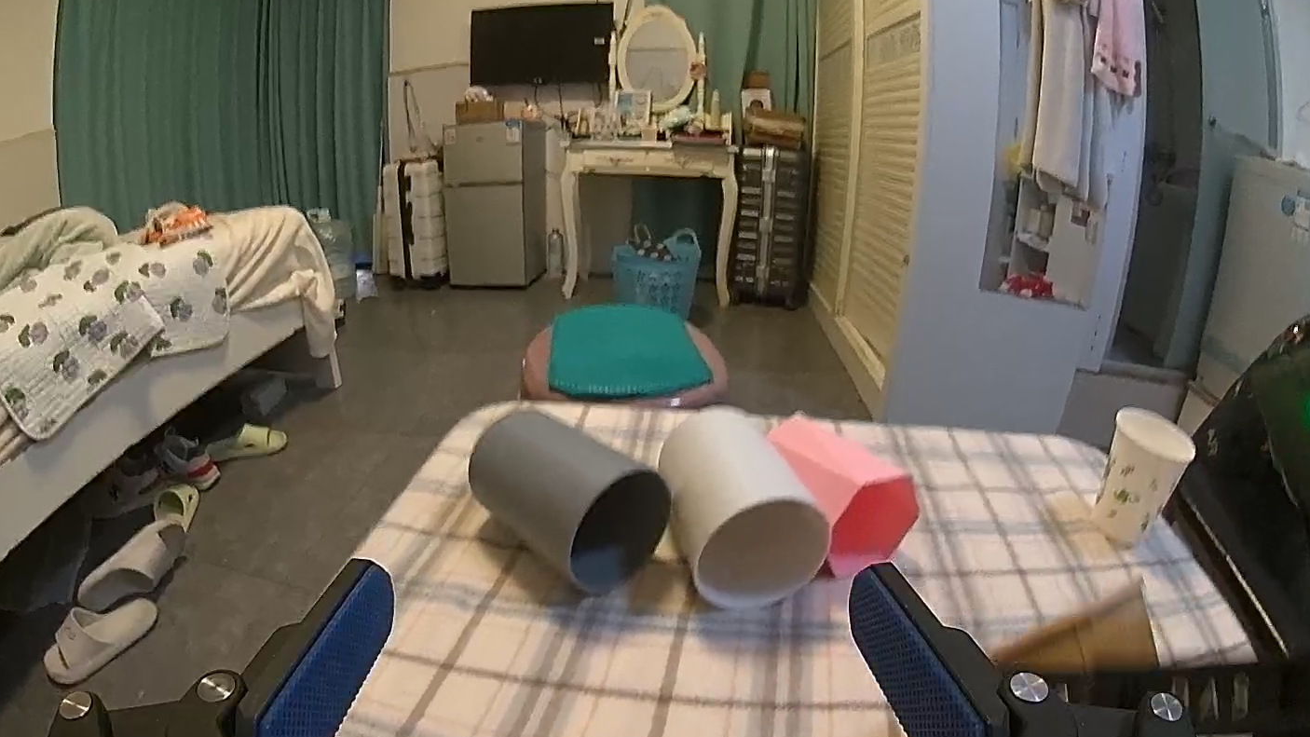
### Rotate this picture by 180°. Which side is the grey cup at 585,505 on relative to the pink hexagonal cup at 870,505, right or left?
right

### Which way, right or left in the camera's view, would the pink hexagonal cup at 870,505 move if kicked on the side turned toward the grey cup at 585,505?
right

